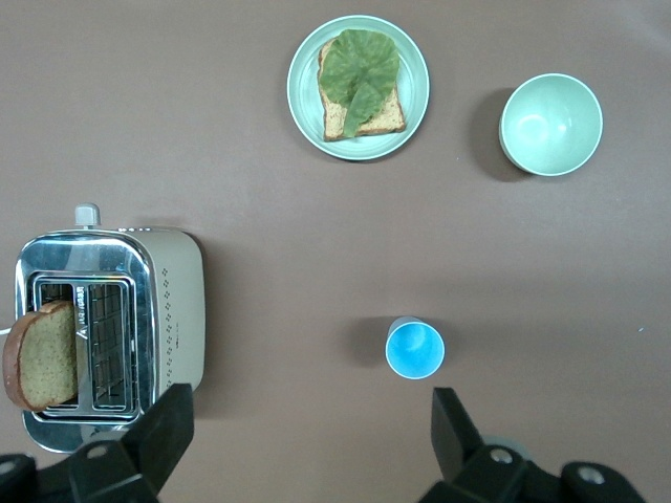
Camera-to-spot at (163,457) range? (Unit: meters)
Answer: 0.127 meters
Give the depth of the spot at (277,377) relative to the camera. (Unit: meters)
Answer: 0.625 meters
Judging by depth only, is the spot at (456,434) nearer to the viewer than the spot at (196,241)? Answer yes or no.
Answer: yes
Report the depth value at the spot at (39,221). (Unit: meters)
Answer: 0.608 meters
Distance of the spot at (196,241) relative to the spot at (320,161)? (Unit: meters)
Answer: 0.220 meters
